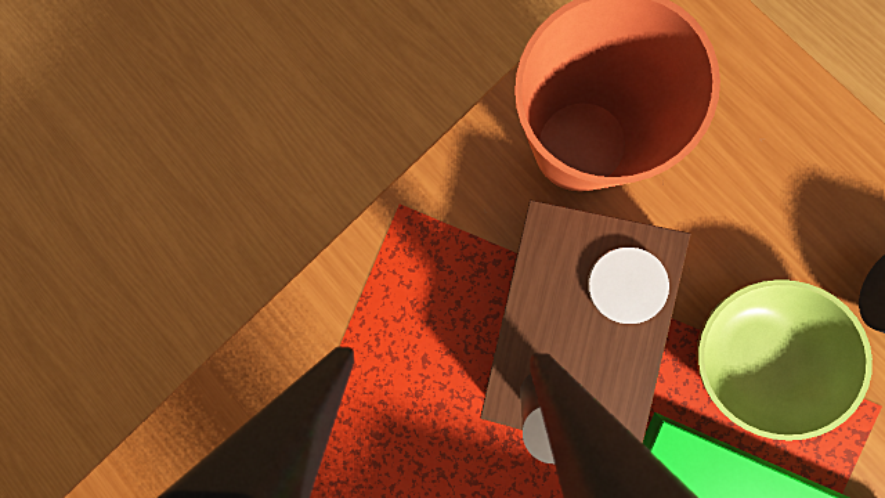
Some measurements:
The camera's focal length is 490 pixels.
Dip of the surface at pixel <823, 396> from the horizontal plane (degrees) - 59 deg
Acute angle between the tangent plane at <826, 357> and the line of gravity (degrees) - 42 deg
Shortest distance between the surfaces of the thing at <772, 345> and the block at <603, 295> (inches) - 0.9 inches
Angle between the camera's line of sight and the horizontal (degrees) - 82 deg
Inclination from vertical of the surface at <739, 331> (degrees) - 90 deg
